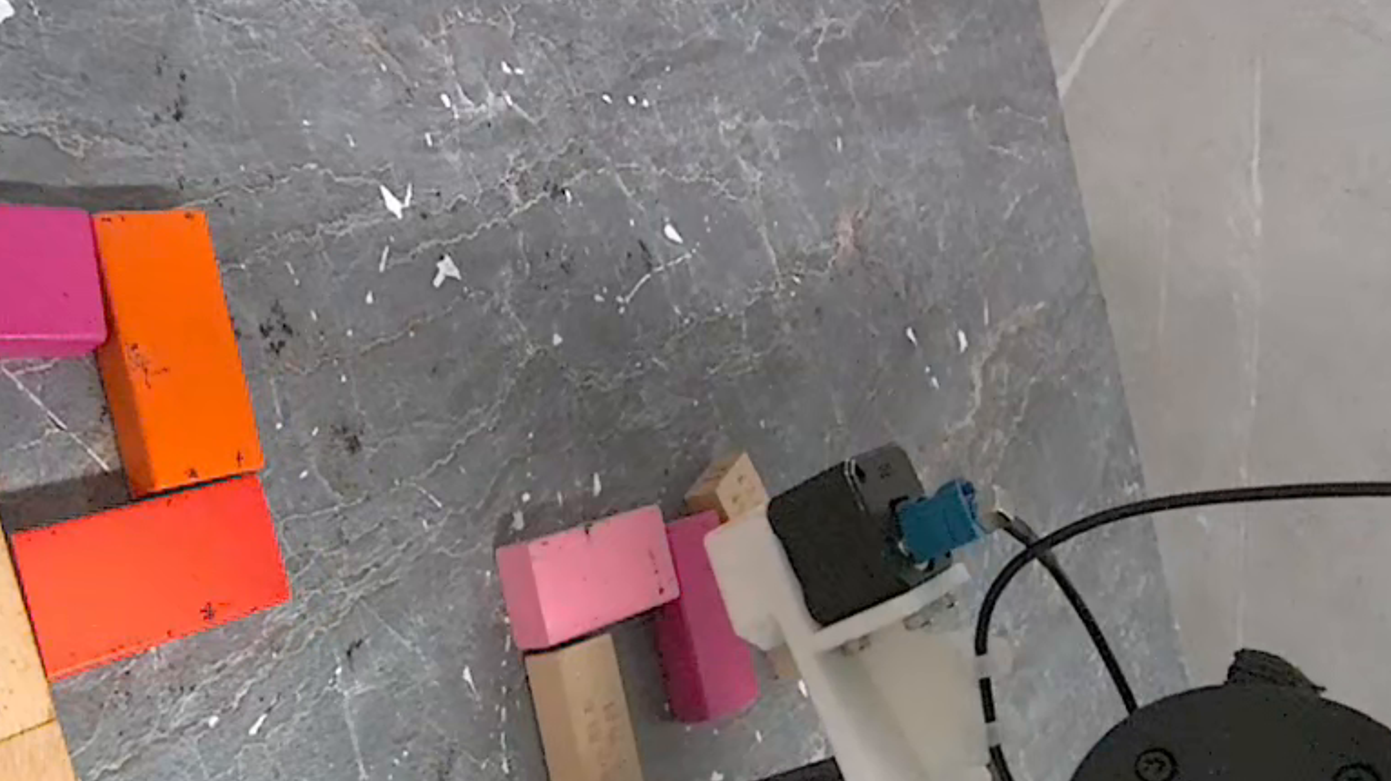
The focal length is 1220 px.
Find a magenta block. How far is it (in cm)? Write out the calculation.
Pixel: (696, 689)
Edges: (672, 523), (720, 718)
Apparent span = √((720 - 672)² + (718 - 523)²) = 201 px
Actual span ≈ 6.1 cm
Distance from the camera = focal length × actual span / apparent span = 1220 × 6.1 / 201 = 37.0 cm
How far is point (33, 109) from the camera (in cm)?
28.2
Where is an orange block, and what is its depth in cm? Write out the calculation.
Pixel: (175, 347)
Edges: (99, 360), (233, 330)
Apparent span = √((233 - 99)² + (360 - 330)²) = 137 px
Actual span ≈ 3.1 cm
Distance from the camera = focal length × actual span / apparent span = 1220 × 3.1 / 137 = 27.6 cm
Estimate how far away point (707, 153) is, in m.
0.462
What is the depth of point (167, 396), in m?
0.276
